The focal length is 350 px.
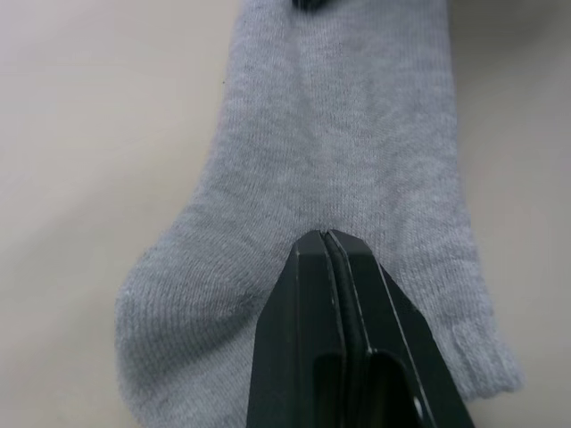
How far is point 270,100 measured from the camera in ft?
0.353

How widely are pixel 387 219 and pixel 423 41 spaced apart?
65 millimetres

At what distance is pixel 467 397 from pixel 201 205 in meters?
0.075

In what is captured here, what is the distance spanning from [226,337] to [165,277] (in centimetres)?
1.9

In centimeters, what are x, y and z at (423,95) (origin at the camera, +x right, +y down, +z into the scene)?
(4.2, -3.6, 10.7)

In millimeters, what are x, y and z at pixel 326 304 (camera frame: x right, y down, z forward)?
(7, 16, 64)

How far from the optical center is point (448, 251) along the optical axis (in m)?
0.085

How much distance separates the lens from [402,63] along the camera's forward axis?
0.370 ft

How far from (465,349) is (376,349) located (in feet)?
0.099

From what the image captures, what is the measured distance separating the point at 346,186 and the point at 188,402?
0.066m

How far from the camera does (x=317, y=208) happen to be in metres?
0.098

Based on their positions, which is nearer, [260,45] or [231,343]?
[231,343]

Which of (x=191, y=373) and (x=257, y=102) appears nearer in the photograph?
(x=191, y=373)

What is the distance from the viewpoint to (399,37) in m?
0.117

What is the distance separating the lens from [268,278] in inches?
3.48

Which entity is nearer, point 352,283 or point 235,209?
point 352,283

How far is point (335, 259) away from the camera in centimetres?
7.3

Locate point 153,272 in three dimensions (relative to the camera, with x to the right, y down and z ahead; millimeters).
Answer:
(-30, 14, 81)

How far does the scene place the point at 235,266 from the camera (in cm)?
8.6

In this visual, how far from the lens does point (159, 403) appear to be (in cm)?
7.4

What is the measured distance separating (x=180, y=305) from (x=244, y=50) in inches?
3.39
